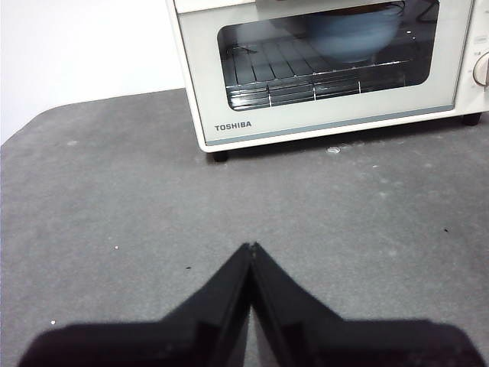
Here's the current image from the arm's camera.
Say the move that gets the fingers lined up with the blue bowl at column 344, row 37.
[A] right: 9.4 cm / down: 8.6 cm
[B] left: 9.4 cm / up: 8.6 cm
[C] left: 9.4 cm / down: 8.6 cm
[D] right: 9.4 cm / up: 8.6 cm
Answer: D
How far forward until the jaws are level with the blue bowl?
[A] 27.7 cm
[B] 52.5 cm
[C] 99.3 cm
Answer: A
